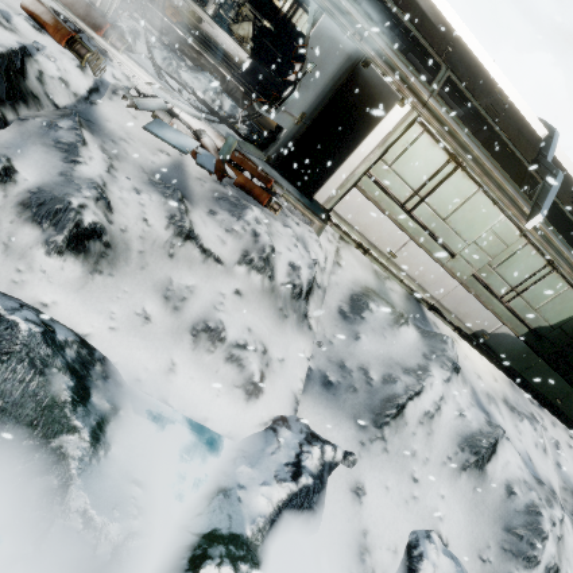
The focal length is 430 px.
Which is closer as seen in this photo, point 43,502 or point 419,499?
point 43,502

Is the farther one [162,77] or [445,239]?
[445,239]

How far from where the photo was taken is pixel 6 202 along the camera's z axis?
16.9ft

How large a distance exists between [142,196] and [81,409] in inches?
116

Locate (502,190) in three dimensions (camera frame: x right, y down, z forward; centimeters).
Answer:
(484, -210, 950)

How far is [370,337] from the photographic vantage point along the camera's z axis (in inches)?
319

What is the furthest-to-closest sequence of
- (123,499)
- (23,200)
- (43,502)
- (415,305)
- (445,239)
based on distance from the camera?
(415,305) → (445,239) → (23,200) → (123,499) → (43,502)

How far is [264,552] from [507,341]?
356 inches

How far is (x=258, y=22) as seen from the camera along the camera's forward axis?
15551mm

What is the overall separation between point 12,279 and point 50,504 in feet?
8.07

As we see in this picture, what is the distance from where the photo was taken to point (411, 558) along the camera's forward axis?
19.4ft

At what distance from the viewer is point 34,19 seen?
718cm

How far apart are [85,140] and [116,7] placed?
4.40m

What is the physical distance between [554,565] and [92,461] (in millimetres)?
8176

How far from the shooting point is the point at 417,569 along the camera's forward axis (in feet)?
19.0

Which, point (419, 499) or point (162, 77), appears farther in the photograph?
point (162, 77)

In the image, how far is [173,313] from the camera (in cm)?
580

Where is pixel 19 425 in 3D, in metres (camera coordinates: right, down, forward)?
(-2.42, 1.29, 4.04)

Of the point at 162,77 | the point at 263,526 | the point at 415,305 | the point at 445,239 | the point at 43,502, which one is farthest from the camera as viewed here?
the point at 415,305

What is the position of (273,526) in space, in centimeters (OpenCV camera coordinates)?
(-15, 287, 493)

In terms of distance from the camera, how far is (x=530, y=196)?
401 inches

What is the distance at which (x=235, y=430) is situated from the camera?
5.63 meters

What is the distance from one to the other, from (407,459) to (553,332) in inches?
258
